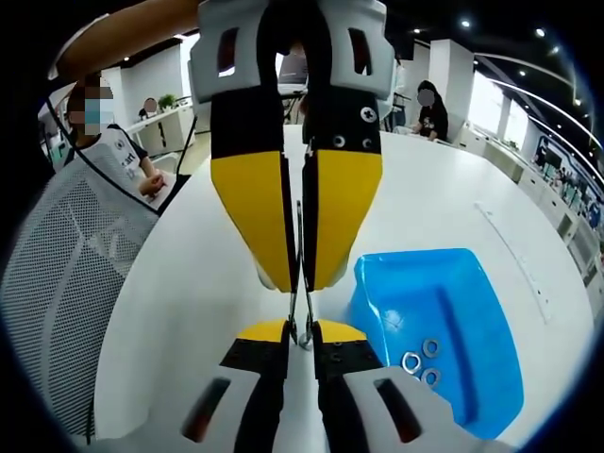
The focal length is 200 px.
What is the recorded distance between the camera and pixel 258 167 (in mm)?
54

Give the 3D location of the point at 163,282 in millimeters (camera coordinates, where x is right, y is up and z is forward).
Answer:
(-145, -54, 164)

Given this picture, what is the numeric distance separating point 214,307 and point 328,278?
5.18 inches

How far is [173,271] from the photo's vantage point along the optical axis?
17.7cm

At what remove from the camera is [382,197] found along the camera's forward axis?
0.286 metres

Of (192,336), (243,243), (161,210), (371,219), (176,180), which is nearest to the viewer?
(192,336)

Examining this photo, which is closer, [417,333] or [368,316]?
[368,316]

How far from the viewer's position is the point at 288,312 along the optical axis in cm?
15.4

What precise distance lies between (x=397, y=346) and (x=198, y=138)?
4.146 m

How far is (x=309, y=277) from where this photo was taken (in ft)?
0.226

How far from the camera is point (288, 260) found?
2.52 inches

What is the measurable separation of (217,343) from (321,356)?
10.3 centimetres

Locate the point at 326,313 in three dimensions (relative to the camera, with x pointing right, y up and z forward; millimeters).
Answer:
(18, -69, 155)

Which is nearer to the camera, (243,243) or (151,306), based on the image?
(151,306)

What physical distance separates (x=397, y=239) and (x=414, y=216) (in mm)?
66

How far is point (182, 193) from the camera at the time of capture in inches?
11.36

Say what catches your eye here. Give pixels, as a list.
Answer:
- mesh office chair [66,274]

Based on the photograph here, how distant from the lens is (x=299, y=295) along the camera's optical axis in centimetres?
16.7
